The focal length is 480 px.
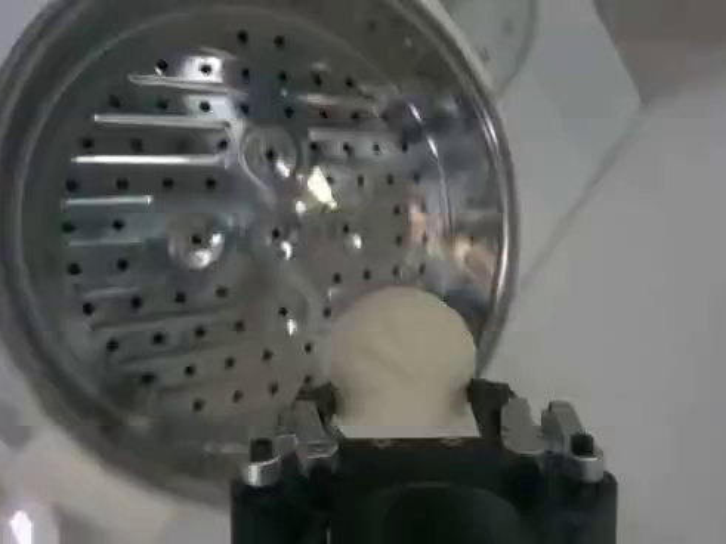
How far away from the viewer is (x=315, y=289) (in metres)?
0.338

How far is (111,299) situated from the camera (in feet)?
0.920

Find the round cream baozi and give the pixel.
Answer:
(402,355)

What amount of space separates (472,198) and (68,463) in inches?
11.29

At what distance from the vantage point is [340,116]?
1.125 feet

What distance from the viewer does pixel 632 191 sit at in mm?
606

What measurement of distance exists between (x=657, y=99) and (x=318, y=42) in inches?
24.74

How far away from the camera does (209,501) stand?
243 millimetres

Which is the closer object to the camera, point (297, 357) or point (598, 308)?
point (297, 357)

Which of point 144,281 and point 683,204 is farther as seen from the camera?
point 683,204

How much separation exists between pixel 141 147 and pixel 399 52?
0.175m

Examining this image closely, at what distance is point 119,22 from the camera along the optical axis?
0.848 ft

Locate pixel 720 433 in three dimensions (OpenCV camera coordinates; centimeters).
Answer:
(30.6, 13.8, 39.3)

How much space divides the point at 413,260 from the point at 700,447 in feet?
0.984

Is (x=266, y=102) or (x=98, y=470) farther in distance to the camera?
(x=266, y=102)

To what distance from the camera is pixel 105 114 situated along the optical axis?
0.273 m

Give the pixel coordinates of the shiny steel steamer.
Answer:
(244, 222)

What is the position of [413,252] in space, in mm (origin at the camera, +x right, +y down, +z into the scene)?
(39, -15, 373)

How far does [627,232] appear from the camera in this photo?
563mm
